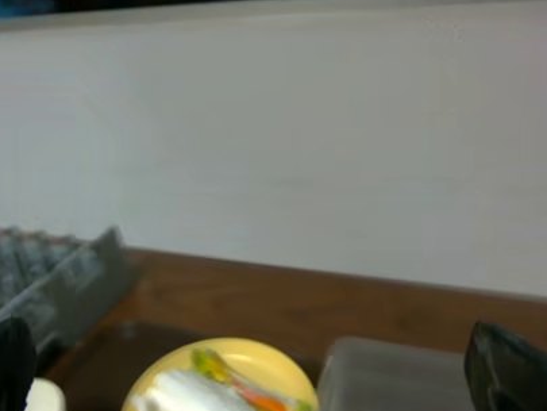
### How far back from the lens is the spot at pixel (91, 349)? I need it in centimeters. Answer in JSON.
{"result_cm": 51.6}

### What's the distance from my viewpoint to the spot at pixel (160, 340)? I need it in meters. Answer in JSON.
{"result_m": 0.529}

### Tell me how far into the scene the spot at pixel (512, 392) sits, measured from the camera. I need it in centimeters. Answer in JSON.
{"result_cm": 8.3}

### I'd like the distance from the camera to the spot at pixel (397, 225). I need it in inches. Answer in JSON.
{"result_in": 23.9}

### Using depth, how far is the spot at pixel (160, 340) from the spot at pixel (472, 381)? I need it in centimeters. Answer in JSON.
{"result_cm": 48.5}

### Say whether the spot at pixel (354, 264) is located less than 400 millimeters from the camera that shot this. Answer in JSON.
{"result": false}

